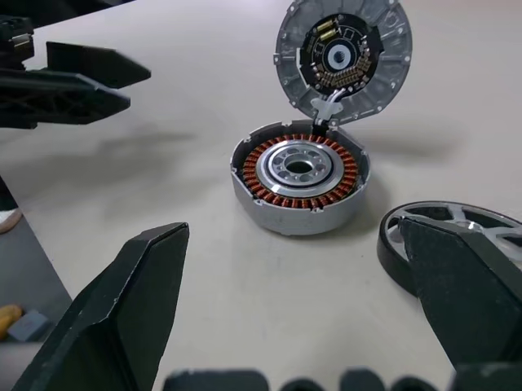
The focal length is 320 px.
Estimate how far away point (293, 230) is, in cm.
19.7
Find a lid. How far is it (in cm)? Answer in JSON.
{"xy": [343, 54], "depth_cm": 21.9}
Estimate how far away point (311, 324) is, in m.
0.165
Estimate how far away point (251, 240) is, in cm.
20.6
